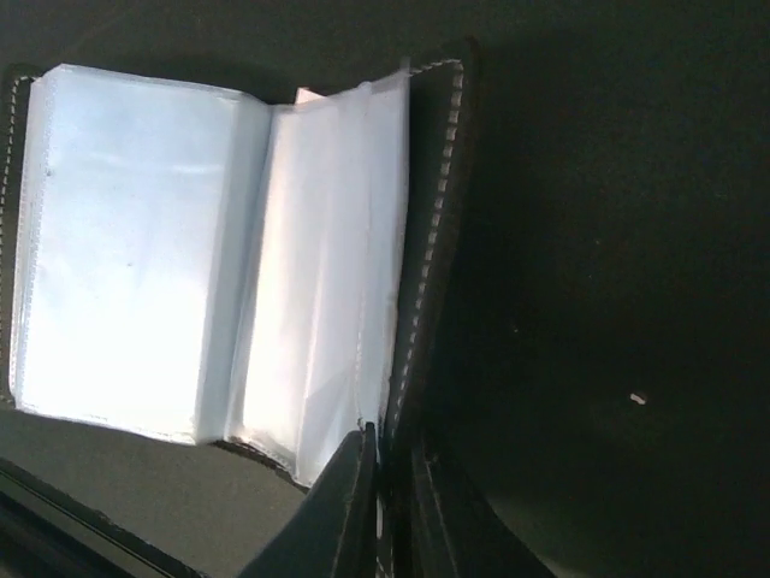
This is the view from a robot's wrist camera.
[INFO] lateral and vertical fingertip move to the sleeves at (134, 241): 3 inches to the left, 1 inch up
